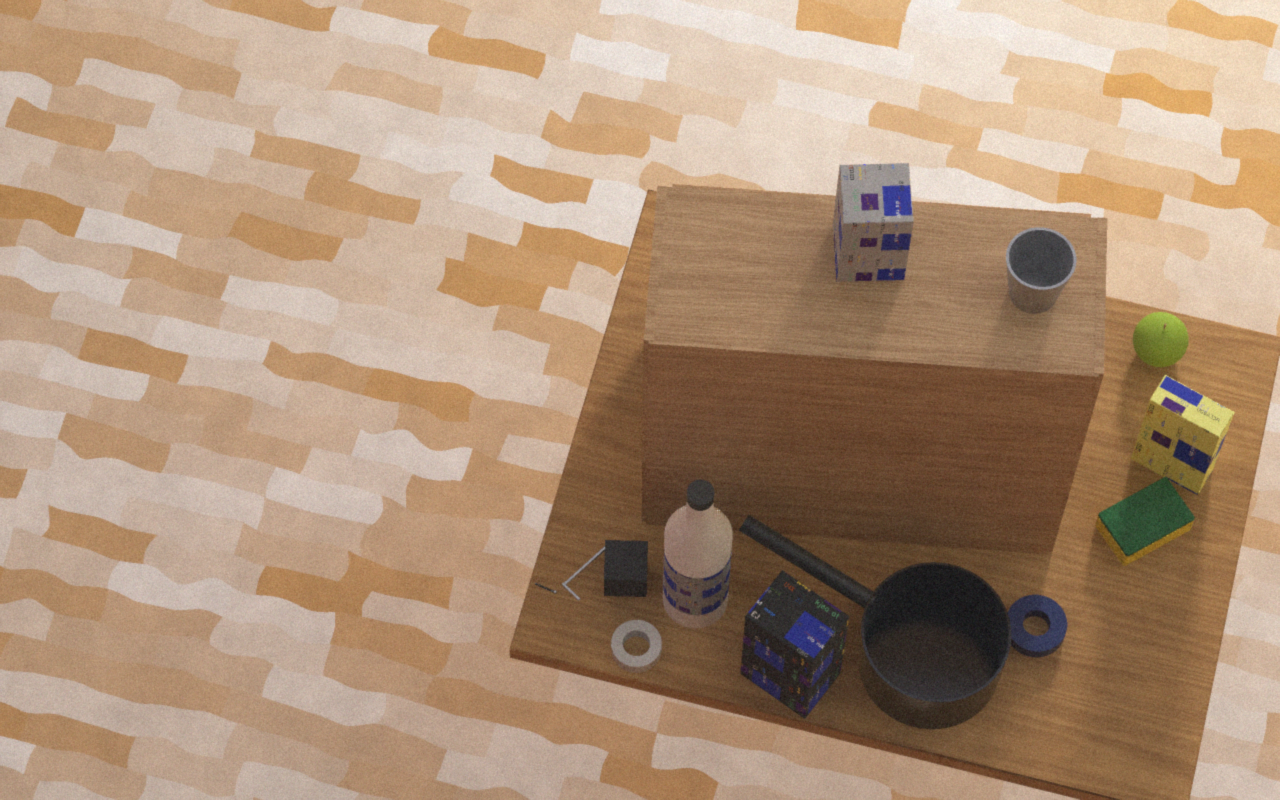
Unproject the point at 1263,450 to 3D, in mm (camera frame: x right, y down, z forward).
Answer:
(874, 71, 4743)

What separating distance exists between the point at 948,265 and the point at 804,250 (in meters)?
0.15

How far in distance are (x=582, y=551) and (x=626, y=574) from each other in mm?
87

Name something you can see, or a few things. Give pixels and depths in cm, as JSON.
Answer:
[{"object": "box", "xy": [793, 644], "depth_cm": 372.4}, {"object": "pot", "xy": [917, 634], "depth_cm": 391.6}]

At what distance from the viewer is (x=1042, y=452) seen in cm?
371.6

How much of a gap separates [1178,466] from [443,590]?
114.3cm

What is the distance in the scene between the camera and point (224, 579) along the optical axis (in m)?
4.65

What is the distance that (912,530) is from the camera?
3933mm

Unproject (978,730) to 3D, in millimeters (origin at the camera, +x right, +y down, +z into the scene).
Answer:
(387, 378, 3869)

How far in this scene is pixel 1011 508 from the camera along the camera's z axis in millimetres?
3856

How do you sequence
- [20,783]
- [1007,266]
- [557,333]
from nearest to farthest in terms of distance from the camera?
[1007,266] → [20,783] → [557,333]

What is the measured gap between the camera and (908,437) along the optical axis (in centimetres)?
370.8

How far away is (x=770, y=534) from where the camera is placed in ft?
12.61

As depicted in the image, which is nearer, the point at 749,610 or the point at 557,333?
the point at 749,610

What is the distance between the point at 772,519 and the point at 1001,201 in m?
1.13

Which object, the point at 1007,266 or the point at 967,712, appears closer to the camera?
the point at 1007,266

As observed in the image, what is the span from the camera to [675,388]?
364.5 centimetres

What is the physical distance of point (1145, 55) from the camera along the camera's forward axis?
502.3 centimetres
